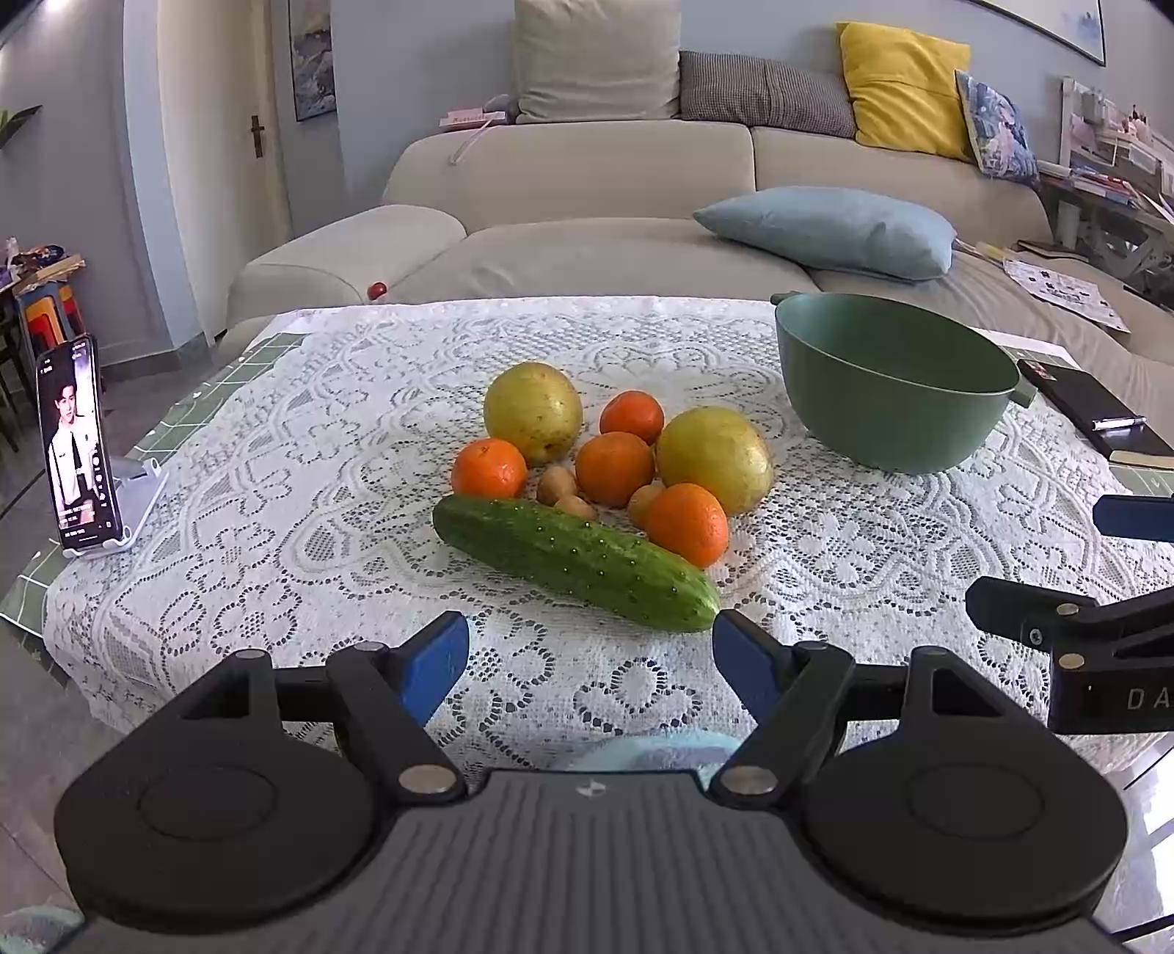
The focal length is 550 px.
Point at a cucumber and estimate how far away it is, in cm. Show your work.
Pixel: (617, 571)
Edges: (563, 595), (589, 522)
Span in pixels = √((589 − 563)² + (595 − 522)²) = 77 px
Real span ≈ 3.7 cm
Depth = focal length × real span ÷ span in pixels = 550 × 3.7 ÷ 77 = 26.4 cm
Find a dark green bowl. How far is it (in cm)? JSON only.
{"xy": [894, 385], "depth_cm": 28.3}
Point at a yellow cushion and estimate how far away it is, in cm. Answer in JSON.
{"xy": [899, 74], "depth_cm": 99.6}
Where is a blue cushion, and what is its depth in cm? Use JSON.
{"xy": [841, 230], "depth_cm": 75.5}
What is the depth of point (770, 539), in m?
0.30
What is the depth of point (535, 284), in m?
0.76
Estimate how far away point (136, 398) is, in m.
1.70
